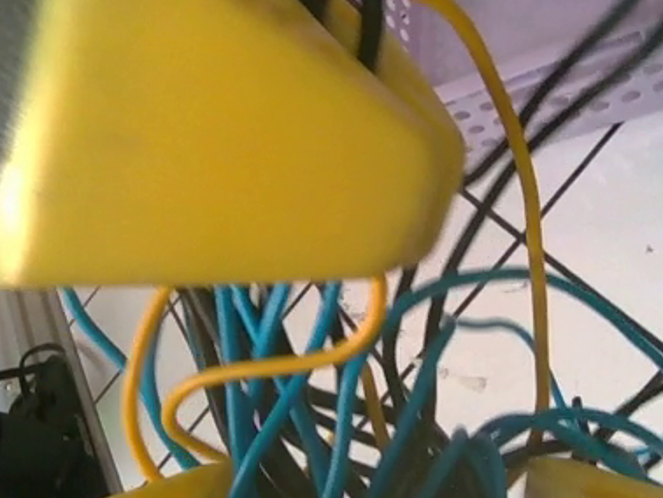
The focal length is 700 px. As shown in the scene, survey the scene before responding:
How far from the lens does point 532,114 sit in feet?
1.081

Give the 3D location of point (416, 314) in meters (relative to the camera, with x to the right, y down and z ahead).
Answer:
(0.046, 0.036, 0.375)

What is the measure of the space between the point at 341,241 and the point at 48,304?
641mm

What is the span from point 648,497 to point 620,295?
0.252 m

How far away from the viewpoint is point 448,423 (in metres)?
0.339

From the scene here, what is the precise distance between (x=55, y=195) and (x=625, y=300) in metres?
0.294

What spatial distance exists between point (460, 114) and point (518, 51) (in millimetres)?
92

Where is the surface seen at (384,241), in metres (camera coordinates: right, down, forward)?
(0.005, -0.001, 0.065)

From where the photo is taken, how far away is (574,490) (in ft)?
0.257

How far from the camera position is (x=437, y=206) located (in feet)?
0.219

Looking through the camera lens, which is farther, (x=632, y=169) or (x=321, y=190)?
(x=632, y=169)

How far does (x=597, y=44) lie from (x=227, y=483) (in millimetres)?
252

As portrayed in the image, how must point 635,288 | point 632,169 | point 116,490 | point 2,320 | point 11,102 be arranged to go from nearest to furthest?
1. point 11,102
2. point 635,288
3. point 632,169
4. point 116,490
5. point 2,320

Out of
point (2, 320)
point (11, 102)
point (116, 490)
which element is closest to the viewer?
point (11, 102)

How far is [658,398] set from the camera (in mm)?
281

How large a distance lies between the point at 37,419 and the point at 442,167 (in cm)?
56.8

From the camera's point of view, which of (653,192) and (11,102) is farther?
(653,192)

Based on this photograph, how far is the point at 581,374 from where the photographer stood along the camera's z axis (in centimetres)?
30.6

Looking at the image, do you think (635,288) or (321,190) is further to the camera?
(635,288)

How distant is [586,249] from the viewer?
1.075ft

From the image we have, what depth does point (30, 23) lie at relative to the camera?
5.7 cm

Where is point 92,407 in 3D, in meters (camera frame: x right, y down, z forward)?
(-0.182, 0.121, 0.538)

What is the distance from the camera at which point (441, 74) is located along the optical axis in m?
0.429
